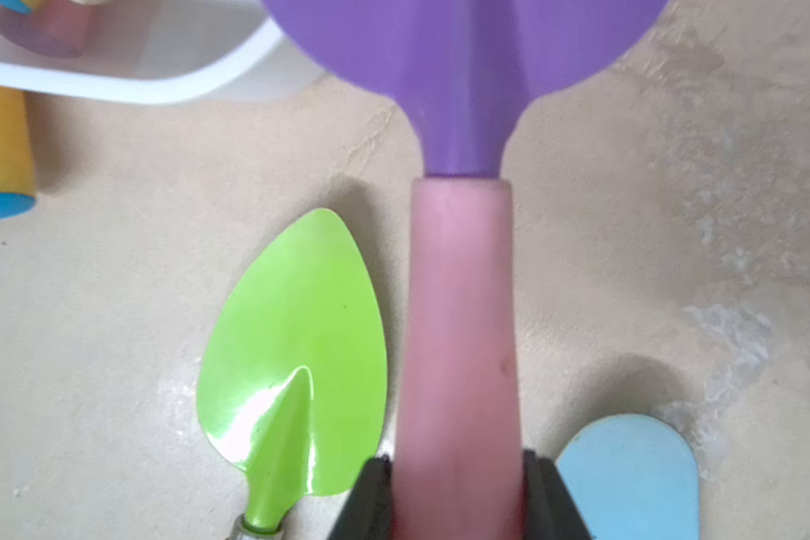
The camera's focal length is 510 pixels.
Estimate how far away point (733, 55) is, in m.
0.185
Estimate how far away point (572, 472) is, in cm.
17.5
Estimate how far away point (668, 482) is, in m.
0.173
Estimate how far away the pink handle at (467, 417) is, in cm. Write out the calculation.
Actual size: about 1.8 cm
Endpoints: (398, 416), (518, 419)
Size in pixels = sqrt((518 - 398)^2 + (419 - 416)^2) = 120 px
Depth = focal length * actual size / size in pixels = 510 * 1.8 / 120 = 7.7 cm
